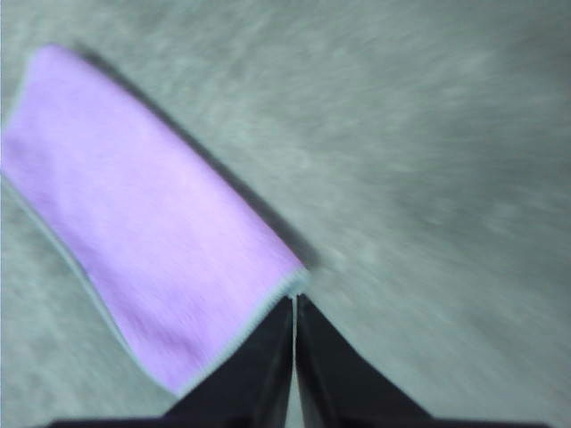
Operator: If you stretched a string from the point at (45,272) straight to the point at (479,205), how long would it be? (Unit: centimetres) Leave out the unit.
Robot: 29.6
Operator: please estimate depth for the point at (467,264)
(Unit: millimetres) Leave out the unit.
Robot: 212
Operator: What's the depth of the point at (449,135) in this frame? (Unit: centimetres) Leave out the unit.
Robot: 21.8
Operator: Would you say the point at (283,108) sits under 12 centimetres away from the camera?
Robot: nope
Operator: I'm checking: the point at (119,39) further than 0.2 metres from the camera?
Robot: yep
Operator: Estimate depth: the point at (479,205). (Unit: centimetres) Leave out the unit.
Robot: 21.2
